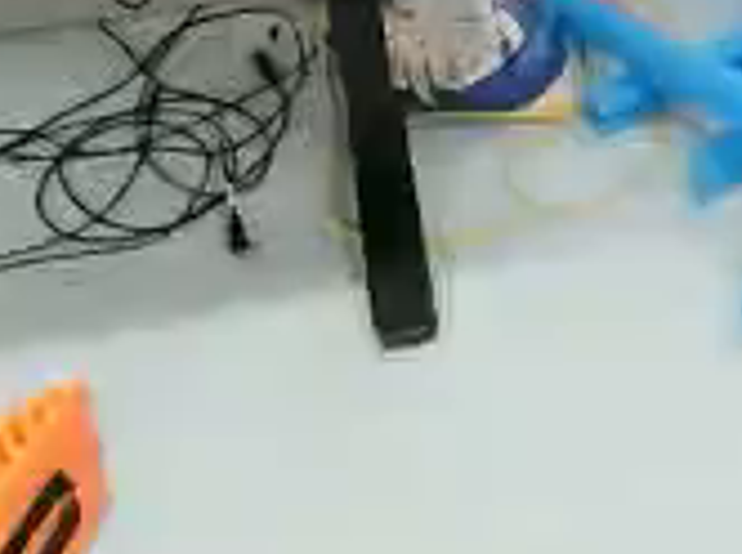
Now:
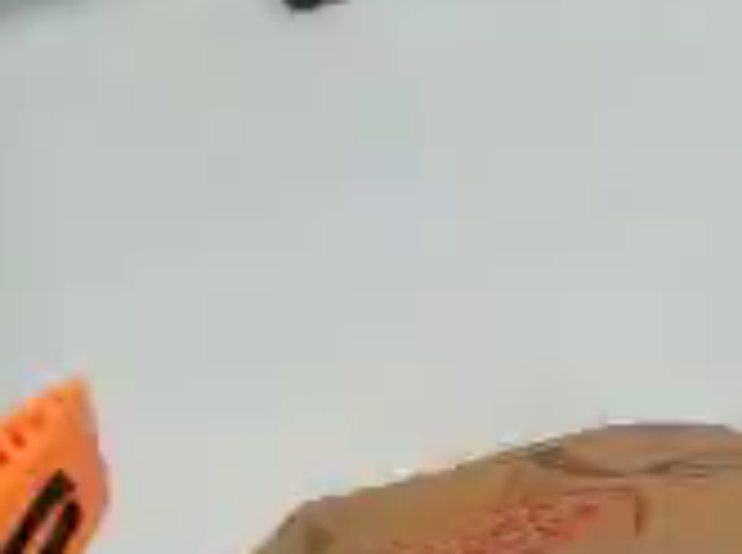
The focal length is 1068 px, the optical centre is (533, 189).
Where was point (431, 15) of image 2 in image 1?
[502, 366]
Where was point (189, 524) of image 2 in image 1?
out of view
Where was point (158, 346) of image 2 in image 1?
out of view
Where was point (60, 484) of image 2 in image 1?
on the gripper
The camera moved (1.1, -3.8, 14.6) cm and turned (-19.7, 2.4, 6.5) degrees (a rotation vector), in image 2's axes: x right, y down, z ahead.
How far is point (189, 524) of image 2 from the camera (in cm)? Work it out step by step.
In image 1: out of view, so can't triangulate
Estimated depth ≈ 81.8 cm
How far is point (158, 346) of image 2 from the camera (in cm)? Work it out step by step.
In image 1: out of view, so can't triangulate
Estimated depth ≈ 86.6 cm
